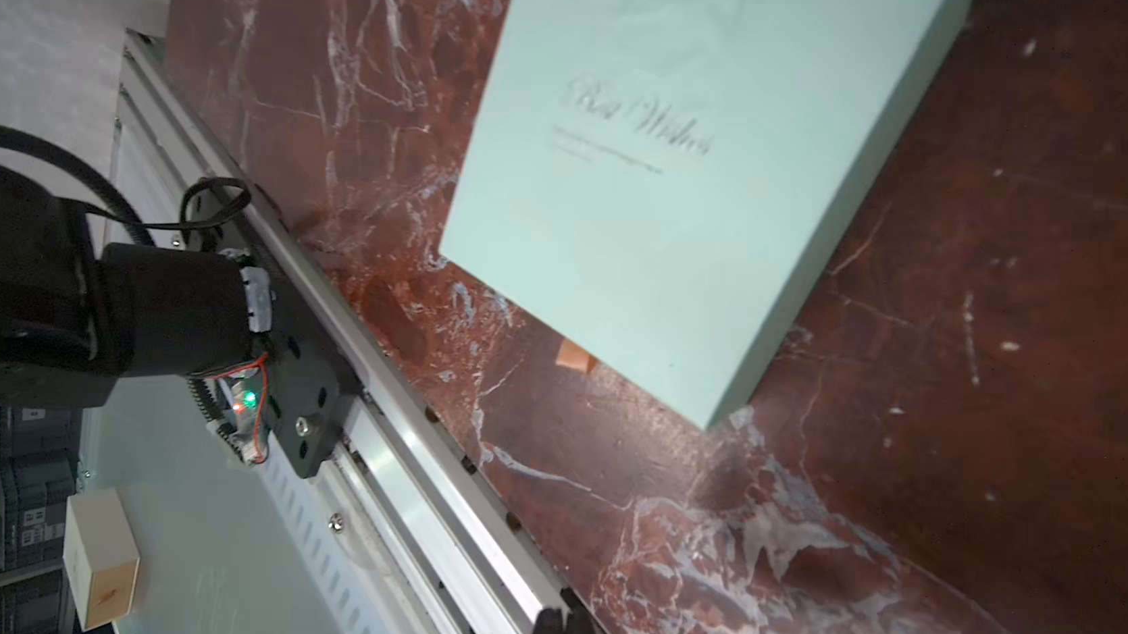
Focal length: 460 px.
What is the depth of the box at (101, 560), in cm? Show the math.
True span: about 12.5 cm
Opposite edges: (86, 494), (115, 619)
Span in pixels = sqrt((115 - 86)^2 + (619 - 494)^2) = 128 px
Distance = focal length * true span / span in pixels = 460 * 12.5 / 128 = 44.9 cm
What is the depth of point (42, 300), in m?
0.179
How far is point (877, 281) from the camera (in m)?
0.106
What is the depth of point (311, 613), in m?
0.264
